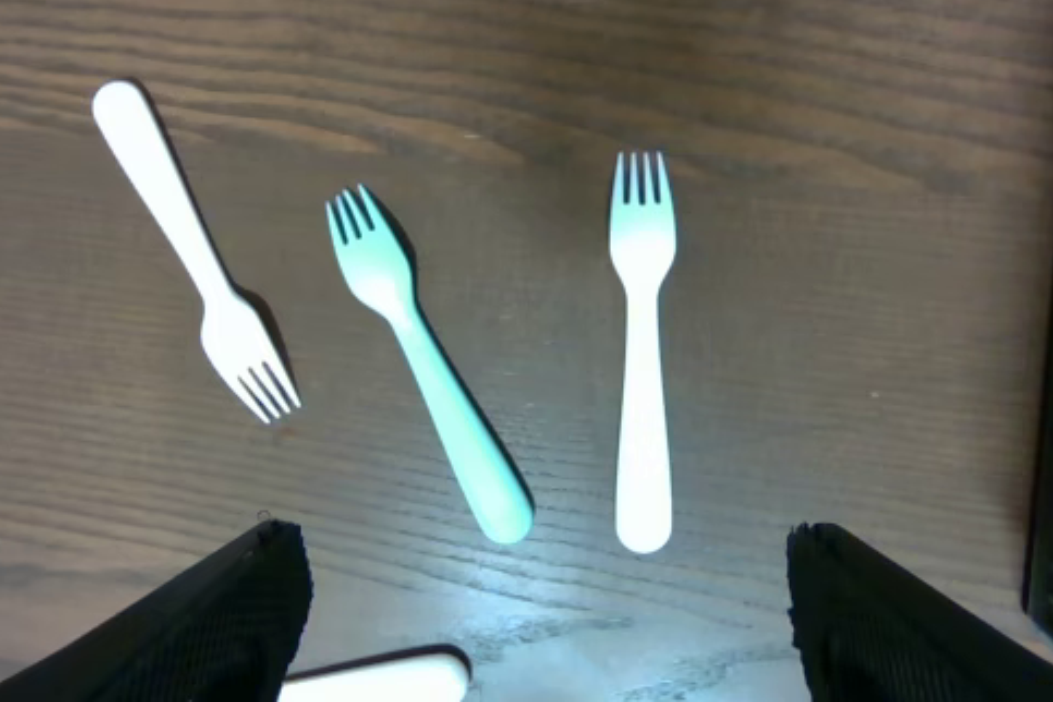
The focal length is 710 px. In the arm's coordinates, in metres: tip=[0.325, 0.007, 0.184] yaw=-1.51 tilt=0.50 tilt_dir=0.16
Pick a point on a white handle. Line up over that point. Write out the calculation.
White handle: at (125, 116)
Spot straight below the gripper: (563, 413)
Offset right in the picture: about -0.187 m
Offset up in the picture: about 0.124 m
Picture right, in the arm's axes = (cos(yaw), sin(yaw)) = (cos(-1.51), sin(-1.51)) = (0.061, -0.998)
Picture up, in the arm's axes = (-sin(yaw), cos(yaw)) = (0.998, 0.061)
Move = offset right * picture right + offset up * picture up = -0.187 * (0.061, -0.998) + 0.124 * (0.998, 0.061) = (0.112, 0.194) m
Goal = tip + move = (0.325, 0.007) + (0.112, 0.194) = (0.437, 0.201) m
Length of the move = sqrt(0.112^2 + 0.194^2) = 0.224 m
Already lined up (within 0.02 m)? 0.224 >= 0.02, so no
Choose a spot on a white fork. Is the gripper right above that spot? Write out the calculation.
White fork: at (644, 203)
Spot straight below the gripper: (563, 413)
Offset right in the picture: about 0.031 m
Offset up in the picture: about 0.083 m
Picture right, in the arm's axes = (cos(yaw), sin(yaw)) = (cos(-1.51), sin(-1.51)) = (0.061, -0.998)
Picture up, in the arm's axes = (-sin(yaw), cos(yaw)) = (0.998, 0.061)
Move = offset right * picture right + offset up * picture up = 0.031 * (0.061, -0.998) + 0.083 * (0.998, 0.061) = (0.085, -0.026) m
Goal = tip + move = (0.325, 0.007) + (0.085, -0.026) = (0.410, -0.019) m
Length of the move = sqrt(0.085^2 + (-0.026)^2) = 0.089 m
Lined up (within 0.02 m)? 0.089 >= 0.02, so no
